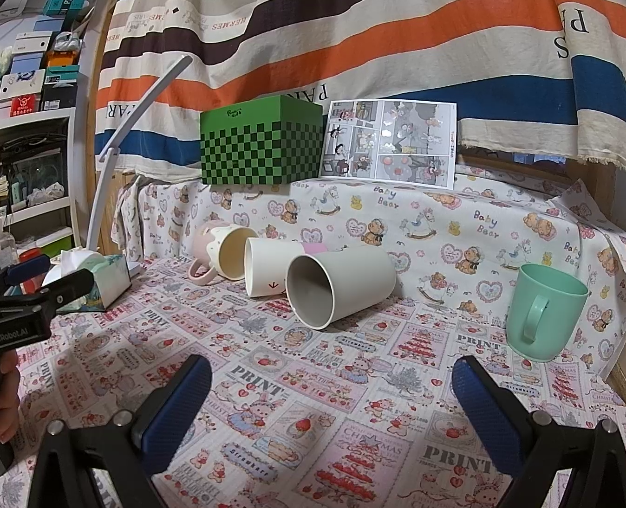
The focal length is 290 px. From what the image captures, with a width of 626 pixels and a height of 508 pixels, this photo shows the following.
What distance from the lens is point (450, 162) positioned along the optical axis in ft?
1.302

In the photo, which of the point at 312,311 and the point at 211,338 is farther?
the point at 312,311

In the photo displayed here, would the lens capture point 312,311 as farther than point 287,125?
No

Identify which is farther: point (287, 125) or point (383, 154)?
point (383, 154)

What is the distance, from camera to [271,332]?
0.298 meters

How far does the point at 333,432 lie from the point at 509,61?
0.459 m

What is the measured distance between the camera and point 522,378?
0.204 m

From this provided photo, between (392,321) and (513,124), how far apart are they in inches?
12.27

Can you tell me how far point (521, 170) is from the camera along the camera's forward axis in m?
0.364

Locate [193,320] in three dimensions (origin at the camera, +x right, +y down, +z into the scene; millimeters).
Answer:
(-143, 77, 313)

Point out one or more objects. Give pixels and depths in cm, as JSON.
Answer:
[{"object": "grey-white cup", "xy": [340, 286], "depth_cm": 28.0}, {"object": "mint green mug", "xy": [544, 310], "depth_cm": 20.1}, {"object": "handle", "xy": [211, 276], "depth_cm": 40.5}, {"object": "cream cup", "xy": [270, 273], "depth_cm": 34.5}]

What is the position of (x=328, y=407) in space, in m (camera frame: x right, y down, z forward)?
(0.011, 0.118, 0.197)

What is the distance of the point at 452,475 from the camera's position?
0.126 meters

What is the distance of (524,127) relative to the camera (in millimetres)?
267

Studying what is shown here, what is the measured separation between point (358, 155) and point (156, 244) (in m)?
0.502

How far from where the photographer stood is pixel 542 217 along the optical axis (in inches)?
10.17

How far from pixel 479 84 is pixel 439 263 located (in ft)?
0.918

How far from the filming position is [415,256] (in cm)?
35.8
